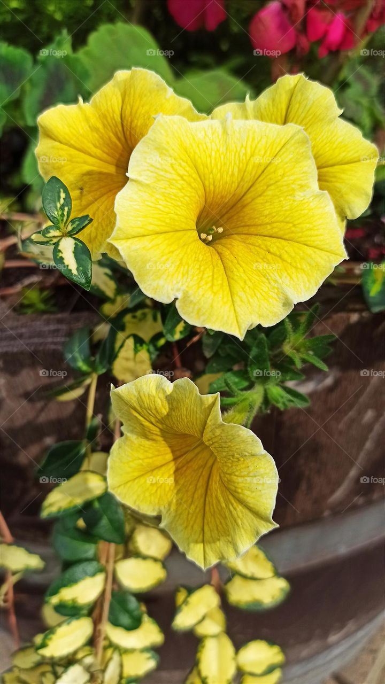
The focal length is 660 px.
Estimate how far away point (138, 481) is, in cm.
21.7
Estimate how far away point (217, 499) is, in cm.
20.6
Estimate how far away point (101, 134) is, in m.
0.210
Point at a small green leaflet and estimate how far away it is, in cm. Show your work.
Location: (74, 261)
Edge pixels: (61, 237), (89, 288)
Size in pixels = √((89 - 61)² + (288 - 237)²) = 58 px
Physical size ≈ 1.7 cm
Distance = focal length · physical size / size in pixels = 660 · 1.7 / 58 = 19.3 cm
